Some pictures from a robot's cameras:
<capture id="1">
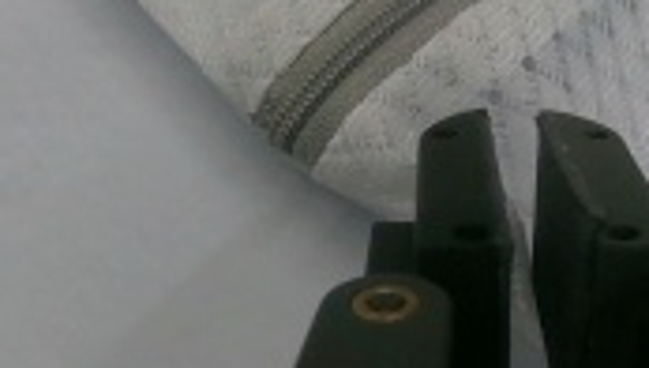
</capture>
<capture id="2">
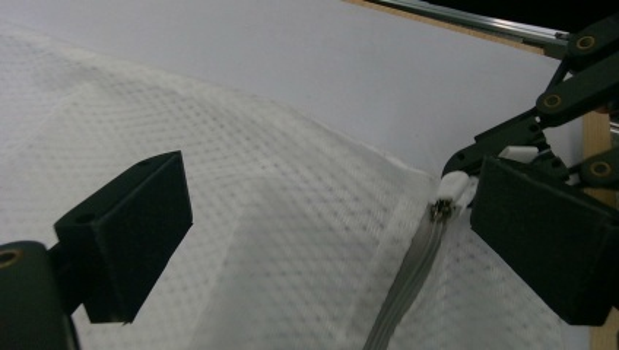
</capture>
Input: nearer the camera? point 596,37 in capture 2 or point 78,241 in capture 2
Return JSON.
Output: {"value": "point 78,241 in capture 2"}
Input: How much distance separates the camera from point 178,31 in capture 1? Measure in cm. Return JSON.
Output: {"value_cm": 13.9}
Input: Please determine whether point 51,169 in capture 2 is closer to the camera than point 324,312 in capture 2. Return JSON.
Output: {"value": false}
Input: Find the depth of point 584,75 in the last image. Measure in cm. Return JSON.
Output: {"value_cm": 11.9}
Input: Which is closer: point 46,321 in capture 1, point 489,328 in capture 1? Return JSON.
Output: {"value": "point 489,328 in capture 1"}
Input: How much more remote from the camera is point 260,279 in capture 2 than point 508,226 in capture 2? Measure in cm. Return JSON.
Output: {"value_cm": 7.4}
